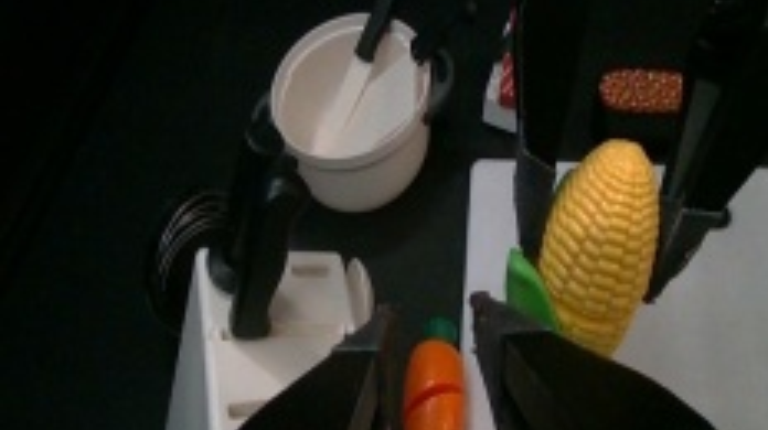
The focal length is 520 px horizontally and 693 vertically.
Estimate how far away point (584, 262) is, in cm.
14.0
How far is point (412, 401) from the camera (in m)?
0.277
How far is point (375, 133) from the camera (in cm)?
36.4
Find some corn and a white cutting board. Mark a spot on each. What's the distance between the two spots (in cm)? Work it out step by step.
Corn: at (597, 246), depth: about 13.8 cm
White cutting board: at (753, 332), depth: about 29.6 cm
Difference across the image: about 15.3 cm
Depth difference = 29.6 - 13.8 = 15.8 cm
Distance = sqrt(difference across the image^2 + depth difference^2) = sqrt(15.3^2 + 15.8^2) = 22.0 cm
